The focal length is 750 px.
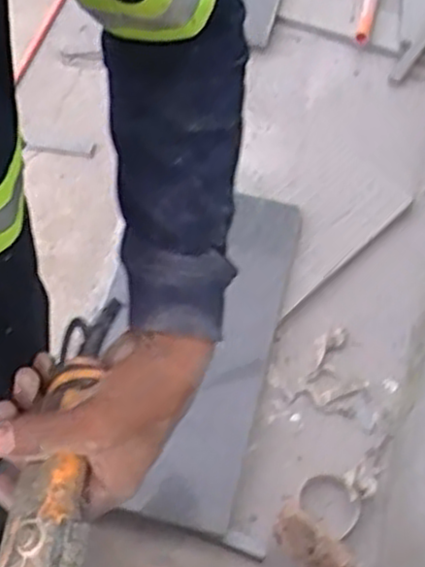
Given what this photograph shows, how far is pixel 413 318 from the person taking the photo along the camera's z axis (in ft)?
3.403

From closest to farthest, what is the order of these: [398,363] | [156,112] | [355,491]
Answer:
[156,112]
[355,491]
[398,363]

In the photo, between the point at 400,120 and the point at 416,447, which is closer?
the point at 416,447

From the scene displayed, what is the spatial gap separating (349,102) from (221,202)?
965 millimetres

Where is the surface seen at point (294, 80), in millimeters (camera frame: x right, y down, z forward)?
(145, -361, 1353)

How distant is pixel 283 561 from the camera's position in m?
0.896

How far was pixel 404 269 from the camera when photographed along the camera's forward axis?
109.4 centimetres

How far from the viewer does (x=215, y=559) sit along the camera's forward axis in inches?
36.09

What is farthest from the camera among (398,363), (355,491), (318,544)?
(398,363)

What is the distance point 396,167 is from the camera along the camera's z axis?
1.231m

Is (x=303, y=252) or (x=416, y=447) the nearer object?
(x=416, y=447)

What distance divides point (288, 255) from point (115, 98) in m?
0.676

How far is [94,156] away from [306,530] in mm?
592

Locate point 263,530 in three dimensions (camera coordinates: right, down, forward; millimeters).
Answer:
(64, 312, 936)

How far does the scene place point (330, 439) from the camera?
3.254 feet

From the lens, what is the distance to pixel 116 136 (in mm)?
458

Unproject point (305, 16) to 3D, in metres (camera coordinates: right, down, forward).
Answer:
(0.175, -0.505, 1.452)

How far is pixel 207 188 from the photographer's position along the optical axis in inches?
16.95

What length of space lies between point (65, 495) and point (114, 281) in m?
0.738

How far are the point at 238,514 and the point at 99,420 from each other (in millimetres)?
607

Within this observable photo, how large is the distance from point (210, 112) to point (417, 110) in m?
0.972

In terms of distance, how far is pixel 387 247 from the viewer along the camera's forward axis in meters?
1.141

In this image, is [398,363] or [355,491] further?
[398,363]
